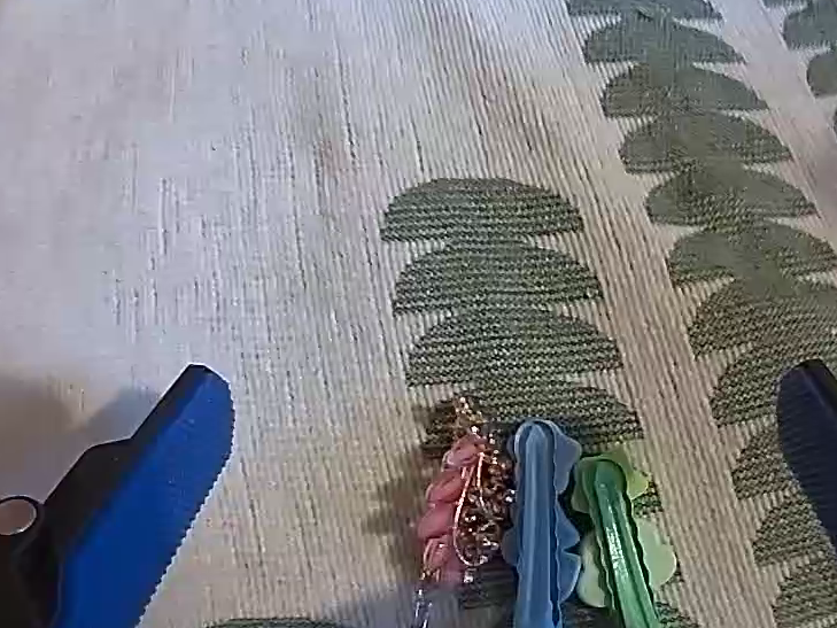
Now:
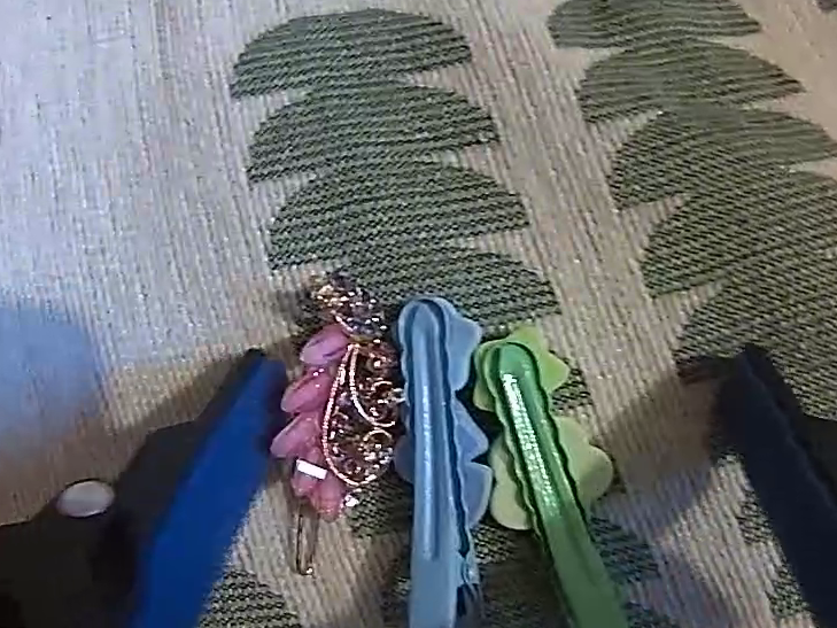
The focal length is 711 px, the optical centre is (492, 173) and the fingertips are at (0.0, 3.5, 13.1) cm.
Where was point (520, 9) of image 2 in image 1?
[623, 189]
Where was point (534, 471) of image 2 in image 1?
[615, 561]
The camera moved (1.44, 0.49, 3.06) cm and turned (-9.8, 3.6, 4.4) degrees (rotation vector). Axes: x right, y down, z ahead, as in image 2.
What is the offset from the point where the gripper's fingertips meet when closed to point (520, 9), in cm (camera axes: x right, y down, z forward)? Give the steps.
Same point in image 1: (623, 189)
Lens distortion: small
Corrected for the turn = (623, 189) rotated by (9.8, -3.6, -4.4) degrees = (575, 59)
Shift in x = 575 − 520 = 55 px
Pixels from centre = 575 − 492 = 83 px
Depth = (focal length × move right − pixels from centre × move ahead) / shift = (711 × 1.44 − 83 × 3.06) / 55 = (1023.84 − 253.98) / 55 = 769.86 / 55 = 14.0 cm
Right of the camera = (x − centre x) × depth / focal length = (520 − 492) × 14.0 / 711 = 0.6 cm
Down from the camera = (y − centre y) × depth / focal length = (9 − 173) × 14.0 / 711 = -3.2 cm
Offset = (right, down, depth) − fingertips = (0.6, -3.2, 14.0) − (0.0, 3.5, 13.1) = (0.6, -6.7, 0.9) cm
Would the fingertips close on that exact spot? no
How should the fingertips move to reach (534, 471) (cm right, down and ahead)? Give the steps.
Same point in image 1: (615, 561)
Lens distortion: too large to triangulate
Estimated depth ≈ 10.5 cm
Right of the camera ≈ 0.7 cm
Down from the camera ≈ 4.7 cm
Offset = (right, down, depth) − fingertips = (0.7, 4.7, 10.5) − (0.0, 3.5, 13.1) = (0.7, 1.2, -2.6) cm
Would the fingertips close on that exact spot? maybe
